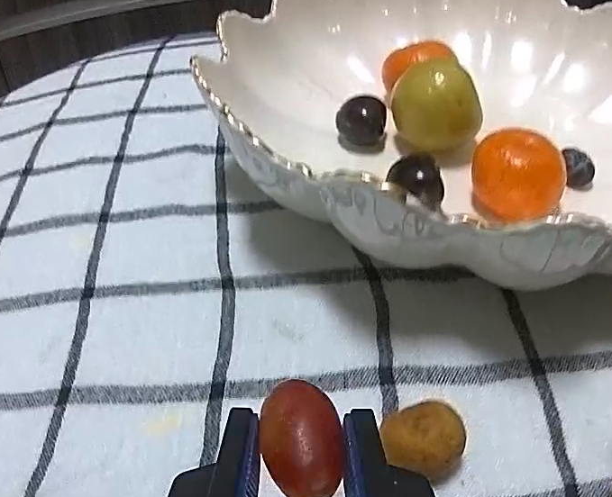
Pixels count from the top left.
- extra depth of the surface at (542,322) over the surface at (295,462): 10 centimetres.
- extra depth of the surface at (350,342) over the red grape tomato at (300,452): 10 centimetres.
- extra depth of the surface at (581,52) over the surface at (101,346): 11 centimetres.
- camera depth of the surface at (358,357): 20 centimetres.
